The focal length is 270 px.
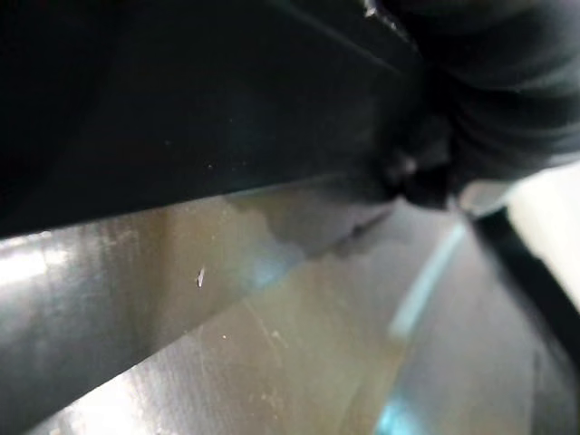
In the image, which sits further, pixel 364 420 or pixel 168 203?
pixel 364 420

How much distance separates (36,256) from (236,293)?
0.128ft

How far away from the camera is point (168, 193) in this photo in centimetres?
6.1

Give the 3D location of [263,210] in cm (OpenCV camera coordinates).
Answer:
(-1.0, -0.4, 7.7)

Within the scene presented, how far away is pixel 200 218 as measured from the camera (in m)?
0.067

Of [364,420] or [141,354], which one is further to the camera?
[364,420]

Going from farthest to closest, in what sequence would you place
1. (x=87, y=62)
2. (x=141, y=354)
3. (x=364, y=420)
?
1. (x=364, y=420)
2. (x=141, y=354)
3. (x=87, y=62)

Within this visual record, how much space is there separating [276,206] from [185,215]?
0.025m

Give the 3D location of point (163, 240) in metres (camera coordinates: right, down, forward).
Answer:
(-0.030, 0.003, 0.061)

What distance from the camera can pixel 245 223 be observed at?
0.240 ft

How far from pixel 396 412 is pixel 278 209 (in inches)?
3.03

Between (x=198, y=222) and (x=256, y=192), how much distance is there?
0.061 ft

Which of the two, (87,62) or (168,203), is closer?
(87,62)

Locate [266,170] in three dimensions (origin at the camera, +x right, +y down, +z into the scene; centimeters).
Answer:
(-0.8, -1.4, 7.1)

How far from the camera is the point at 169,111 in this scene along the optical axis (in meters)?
0.045

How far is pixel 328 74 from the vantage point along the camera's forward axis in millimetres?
53

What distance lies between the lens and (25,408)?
45mm

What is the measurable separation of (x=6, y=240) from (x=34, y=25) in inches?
1.48

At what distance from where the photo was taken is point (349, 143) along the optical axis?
79 mm

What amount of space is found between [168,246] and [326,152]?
48mm

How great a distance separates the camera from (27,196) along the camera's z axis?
46 mm

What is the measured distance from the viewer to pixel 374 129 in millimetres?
77

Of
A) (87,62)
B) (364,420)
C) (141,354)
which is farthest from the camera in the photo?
(364,420)
